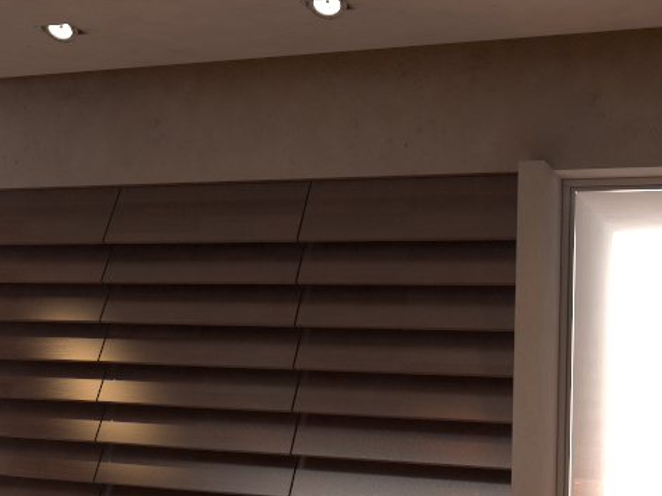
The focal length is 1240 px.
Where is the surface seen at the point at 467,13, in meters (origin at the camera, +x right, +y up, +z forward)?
(0.51, 0.88, 4.78)

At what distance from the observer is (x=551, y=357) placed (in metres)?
5.23

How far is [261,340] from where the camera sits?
5.58m

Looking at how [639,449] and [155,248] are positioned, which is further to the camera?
[155,248]

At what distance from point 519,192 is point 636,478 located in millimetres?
1326

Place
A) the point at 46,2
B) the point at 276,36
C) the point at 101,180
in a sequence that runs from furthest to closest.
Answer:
1. the point at 101,180
2. the point at 276,36
3. the point at 46,2

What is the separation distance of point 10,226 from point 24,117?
21.8 inches

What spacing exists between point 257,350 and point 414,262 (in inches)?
32.0

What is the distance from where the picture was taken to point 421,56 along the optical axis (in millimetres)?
5502

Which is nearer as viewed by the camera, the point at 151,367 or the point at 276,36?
the point at 276,36

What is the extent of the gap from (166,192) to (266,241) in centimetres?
64

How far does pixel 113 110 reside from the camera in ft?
19.6

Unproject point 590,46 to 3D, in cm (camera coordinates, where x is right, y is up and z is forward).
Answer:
(105, 82, 528)

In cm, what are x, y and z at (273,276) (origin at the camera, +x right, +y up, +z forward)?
(-26, -13, 554)

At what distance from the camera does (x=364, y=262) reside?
545 centimetres

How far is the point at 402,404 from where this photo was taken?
17.4ft

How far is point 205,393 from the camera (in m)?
5.61

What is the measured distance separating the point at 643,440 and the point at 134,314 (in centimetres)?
232

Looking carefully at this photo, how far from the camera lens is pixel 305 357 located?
547cm

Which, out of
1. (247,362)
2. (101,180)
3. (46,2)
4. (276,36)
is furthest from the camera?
(101,180)

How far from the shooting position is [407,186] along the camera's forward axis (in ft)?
18.1

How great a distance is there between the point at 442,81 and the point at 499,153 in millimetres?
411

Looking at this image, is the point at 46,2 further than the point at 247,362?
No
